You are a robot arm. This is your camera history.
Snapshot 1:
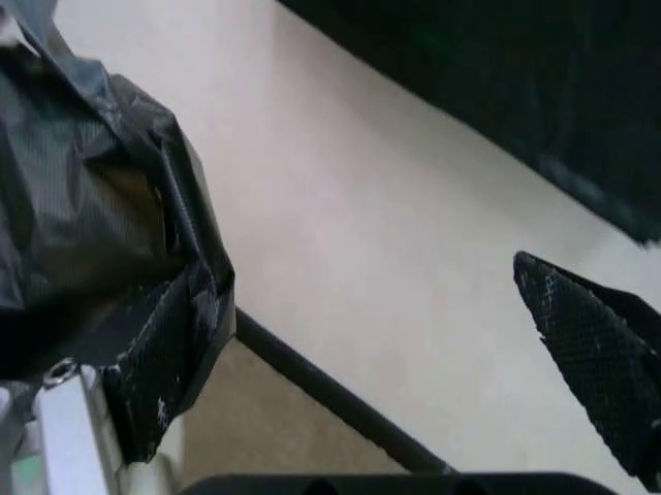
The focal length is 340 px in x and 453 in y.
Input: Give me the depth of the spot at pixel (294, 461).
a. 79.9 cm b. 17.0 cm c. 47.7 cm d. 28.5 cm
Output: c
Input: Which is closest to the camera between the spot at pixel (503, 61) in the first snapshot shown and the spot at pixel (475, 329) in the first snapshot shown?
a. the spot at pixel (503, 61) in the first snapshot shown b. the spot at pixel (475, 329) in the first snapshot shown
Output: a
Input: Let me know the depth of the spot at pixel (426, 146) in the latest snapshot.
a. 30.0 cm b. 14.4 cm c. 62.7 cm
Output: a
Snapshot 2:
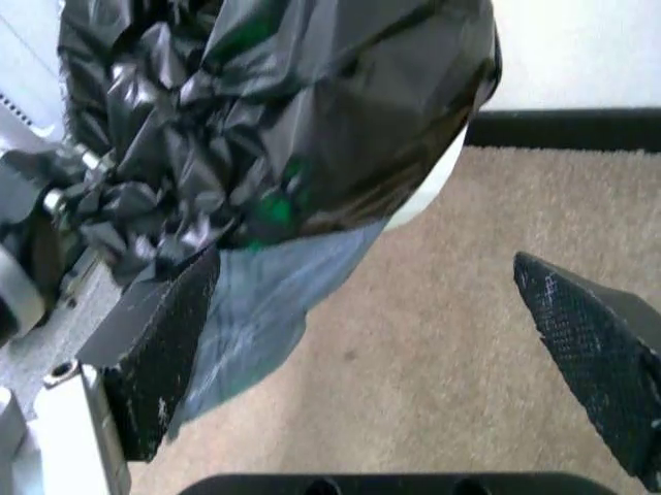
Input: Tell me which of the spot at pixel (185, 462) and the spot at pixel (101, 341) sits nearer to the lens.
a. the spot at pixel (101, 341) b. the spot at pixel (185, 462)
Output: a
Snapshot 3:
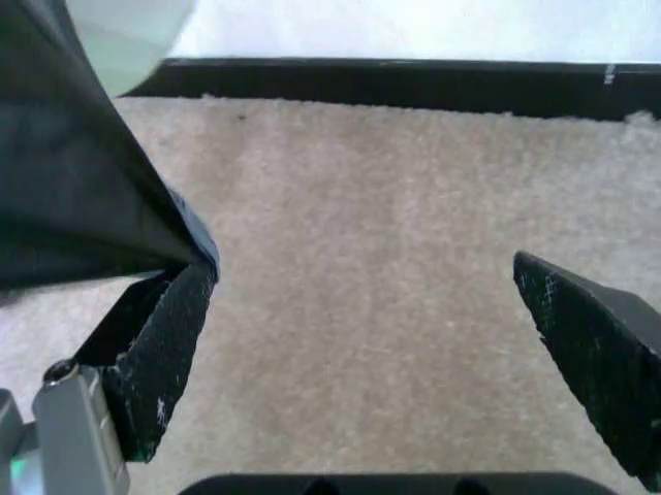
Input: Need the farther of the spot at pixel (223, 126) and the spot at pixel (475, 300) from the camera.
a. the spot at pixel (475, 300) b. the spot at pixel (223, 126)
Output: b
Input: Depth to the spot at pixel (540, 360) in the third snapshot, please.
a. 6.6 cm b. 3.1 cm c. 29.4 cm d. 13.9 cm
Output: c
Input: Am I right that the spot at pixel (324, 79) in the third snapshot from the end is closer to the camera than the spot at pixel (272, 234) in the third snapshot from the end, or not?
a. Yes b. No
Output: a
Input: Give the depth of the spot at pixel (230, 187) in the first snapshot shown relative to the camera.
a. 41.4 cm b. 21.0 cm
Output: a
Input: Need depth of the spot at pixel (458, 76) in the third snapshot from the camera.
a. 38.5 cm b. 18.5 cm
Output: a
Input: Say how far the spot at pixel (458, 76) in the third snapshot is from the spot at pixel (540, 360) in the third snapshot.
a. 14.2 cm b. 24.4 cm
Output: b
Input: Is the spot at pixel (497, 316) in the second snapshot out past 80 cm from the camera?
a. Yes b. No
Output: b
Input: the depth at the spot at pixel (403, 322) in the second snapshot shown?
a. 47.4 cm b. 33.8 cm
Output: a
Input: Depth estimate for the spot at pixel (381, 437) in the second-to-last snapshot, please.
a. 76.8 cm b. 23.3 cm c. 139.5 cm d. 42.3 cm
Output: d
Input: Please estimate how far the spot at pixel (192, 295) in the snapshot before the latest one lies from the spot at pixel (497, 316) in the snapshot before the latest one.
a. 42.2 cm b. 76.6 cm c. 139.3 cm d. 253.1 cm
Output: a
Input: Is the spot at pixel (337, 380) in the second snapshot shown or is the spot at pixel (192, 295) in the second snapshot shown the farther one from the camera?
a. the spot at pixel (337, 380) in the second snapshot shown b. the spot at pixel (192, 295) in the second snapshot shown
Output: a
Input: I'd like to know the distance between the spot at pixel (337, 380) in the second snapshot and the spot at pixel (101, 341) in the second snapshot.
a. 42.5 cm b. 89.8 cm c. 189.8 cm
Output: a
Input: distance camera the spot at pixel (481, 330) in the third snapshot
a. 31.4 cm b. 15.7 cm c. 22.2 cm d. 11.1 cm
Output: a
